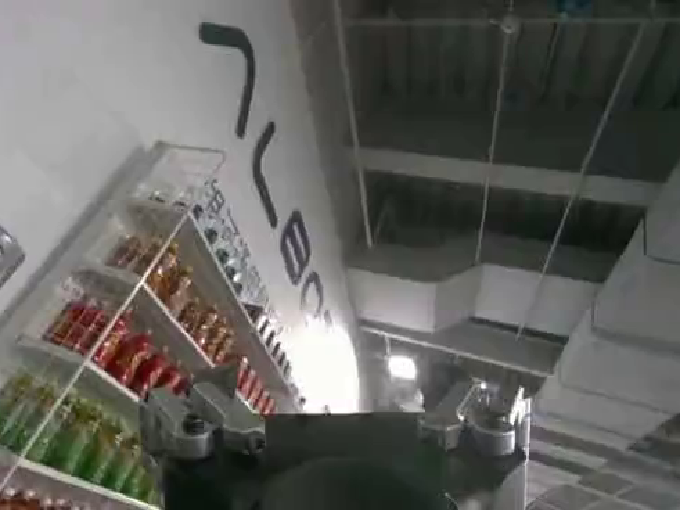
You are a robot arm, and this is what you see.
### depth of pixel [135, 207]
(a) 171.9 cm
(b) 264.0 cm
(a) 171.9 cm

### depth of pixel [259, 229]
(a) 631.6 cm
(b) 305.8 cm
(b) 305.8 cm

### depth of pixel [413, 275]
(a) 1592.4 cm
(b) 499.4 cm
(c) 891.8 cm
(b) 499.4 cm

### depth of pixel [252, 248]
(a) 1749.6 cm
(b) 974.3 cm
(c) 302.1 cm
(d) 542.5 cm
(c) 302.1 cm

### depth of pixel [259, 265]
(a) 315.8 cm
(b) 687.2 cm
(a) 315.8 cm

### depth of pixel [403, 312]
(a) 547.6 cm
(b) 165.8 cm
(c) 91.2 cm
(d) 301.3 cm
(a) 547.6 cm

